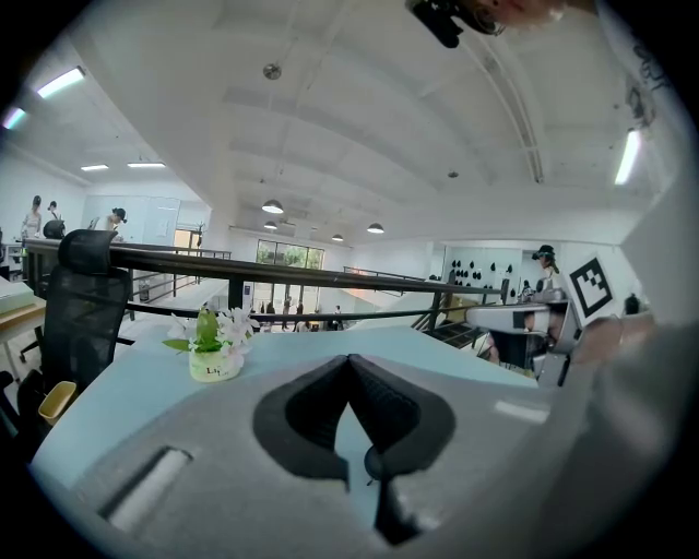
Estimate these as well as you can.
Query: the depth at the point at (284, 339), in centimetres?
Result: 57.8 centimetres
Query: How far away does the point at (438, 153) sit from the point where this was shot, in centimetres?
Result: 282.8 centimetres
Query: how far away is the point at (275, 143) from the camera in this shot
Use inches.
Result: 115.8 inches
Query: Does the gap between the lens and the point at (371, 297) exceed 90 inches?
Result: yep
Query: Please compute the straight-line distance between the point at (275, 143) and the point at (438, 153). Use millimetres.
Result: 3627 millimetres
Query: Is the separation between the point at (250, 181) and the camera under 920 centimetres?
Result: yep
